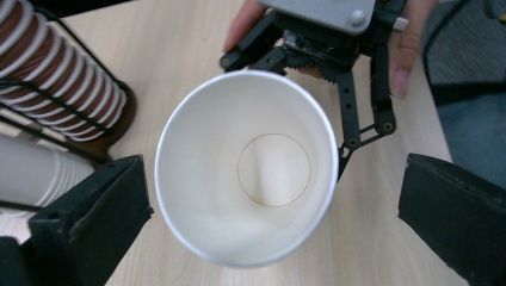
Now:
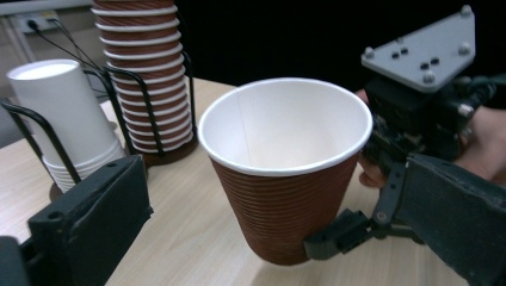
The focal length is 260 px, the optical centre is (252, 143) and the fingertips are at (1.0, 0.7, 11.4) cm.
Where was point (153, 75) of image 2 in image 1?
[31, 66]
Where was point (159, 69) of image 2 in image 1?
[31, 55]
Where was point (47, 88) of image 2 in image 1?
out of view
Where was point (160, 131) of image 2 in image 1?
[90, 114]
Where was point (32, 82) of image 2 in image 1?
out of view
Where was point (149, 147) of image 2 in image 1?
[93, 133]
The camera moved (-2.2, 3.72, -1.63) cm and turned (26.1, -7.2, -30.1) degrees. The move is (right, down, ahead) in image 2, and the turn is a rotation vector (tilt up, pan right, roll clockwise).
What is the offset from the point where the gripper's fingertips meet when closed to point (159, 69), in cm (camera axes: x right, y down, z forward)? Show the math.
Same point in image 1: (31, 55)
Lens distortion: small
Corrected for the turn = (31, 55) rotated by (-26.1, 7.2, 30.1) degrees = (133, 101)
Disparity in y = 101 - 69 = 32 px
Pixels from centre = 101 - 143 = -42 px
Depth = (focal length · move down - pixels from centre · move ahead) / disparity = (260 · 3.72 - (-42) · (-1.63)) / 32 = (967.2 - 68.46) / 32 = 898.74 / 32 = 28.1 cm
Right of the camera = (x - centre x) · depth / focal length = (159 - 252) · 28.1 / 260 = -10.1 cm
Down from the camera = (y - centre y) · depth / focal length = (69 - 143) · 28.1 / 260 = -8.0 cm
Offset = (right, down, depth) - fingertips = (-10.1, -8.0, 28.1) - (1.0, 0.7, 11.4) = (-11.1, -8.7, 16.7) cm
Would the fingertips close on that exact spot? no
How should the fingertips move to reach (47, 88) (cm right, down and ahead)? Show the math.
Same point in image 1: out of view, so can't triangulate
Depth ≈ 22.0 cm
Right of the camera ≈ -17.6 cm
Down from the camera ≈ -4.7 cm
Offset = (right, down, depth) - fingertips = (-17.6, -4.7, 22.0) - (1.0, 0.7, 11.4) = (-18.6, -5.4, 10.6) cm
Would the fingertips close on that exact spot? no
